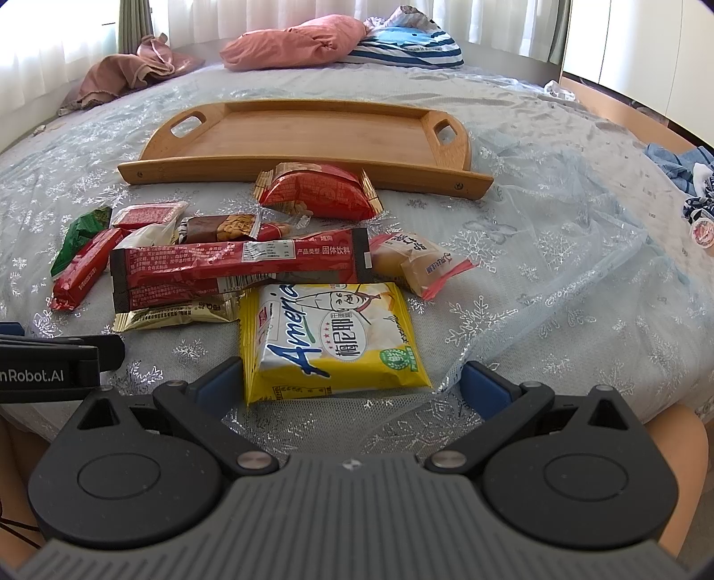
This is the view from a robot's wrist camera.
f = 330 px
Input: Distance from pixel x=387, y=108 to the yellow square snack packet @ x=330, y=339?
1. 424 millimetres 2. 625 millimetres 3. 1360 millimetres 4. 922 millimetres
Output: 1
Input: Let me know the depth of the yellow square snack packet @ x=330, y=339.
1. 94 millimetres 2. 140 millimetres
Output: 2
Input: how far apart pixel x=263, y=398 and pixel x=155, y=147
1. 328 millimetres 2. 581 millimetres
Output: 1
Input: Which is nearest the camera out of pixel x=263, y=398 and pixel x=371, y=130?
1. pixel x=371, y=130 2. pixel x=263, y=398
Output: 2
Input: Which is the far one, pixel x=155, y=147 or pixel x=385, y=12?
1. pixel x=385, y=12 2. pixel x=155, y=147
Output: 1
